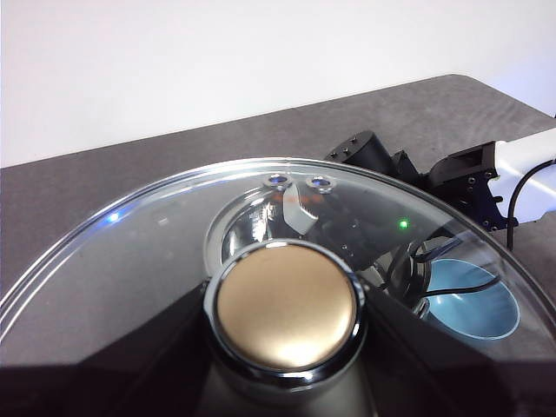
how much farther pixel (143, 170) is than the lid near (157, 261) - 22 inches
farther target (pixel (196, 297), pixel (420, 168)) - Pixel (420, 168)
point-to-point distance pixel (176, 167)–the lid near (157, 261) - 24 inches
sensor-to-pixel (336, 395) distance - 4 inches
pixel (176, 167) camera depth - 29 inches
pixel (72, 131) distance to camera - 30 inches
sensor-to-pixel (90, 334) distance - 6 inches
